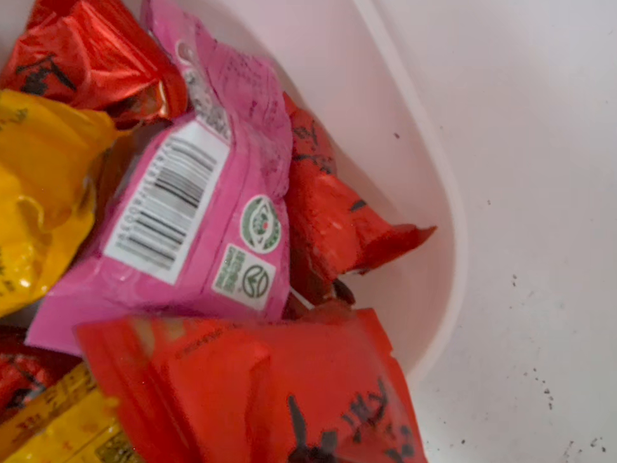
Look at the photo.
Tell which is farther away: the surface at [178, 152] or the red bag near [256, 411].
surface at [178, 152]
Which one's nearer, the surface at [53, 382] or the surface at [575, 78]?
surface at [53, 382]
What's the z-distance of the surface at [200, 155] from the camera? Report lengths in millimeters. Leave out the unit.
107
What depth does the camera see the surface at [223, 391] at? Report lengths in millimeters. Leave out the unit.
76
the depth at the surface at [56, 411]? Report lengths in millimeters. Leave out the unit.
95
